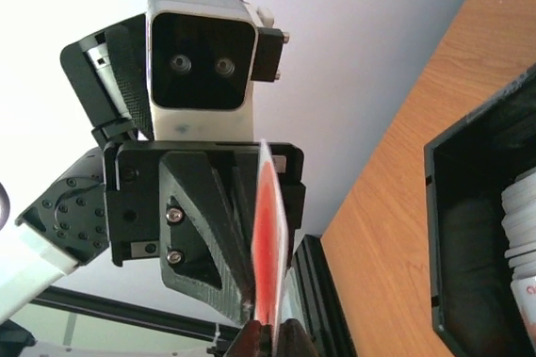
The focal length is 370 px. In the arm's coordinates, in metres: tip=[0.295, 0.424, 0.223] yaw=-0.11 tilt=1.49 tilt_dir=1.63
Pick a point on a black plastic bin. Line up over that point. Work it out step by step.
Black plastic bin: at (521, 129)
Spot straight below the gripper: right of the picture
Error right in the picture ≈ 0.045 m (measured in the arm's xy plane; from this camera angle, the point appears left of the landing spot)
Error up in the picture ≈ 0.172 m
Picture right, in the arm's axes = (cos(yaw), sin(yaw)) = (cos(-0.11), sin(-0.11)) = (0.994, -0.110)
Picture up, in the arm's axes = (-sin(yaw), cos(yaw)) = (0.110, 0.994)
Move = error right × picture right + error up × picture up = 0.045 × (0.994, -0.110) + 0.172 × (0.110, 0.994) = (0.064, 0.166) m
New position = tip + move = (0.295, 0.424) + (0.064, 0.166) = (0.359, 0.590) m
Length of the move = √(0.064² + 0.166²) = 0.178 m
Already lined up (within 0.02 m)? 0.178 ≥ 0.02, so no
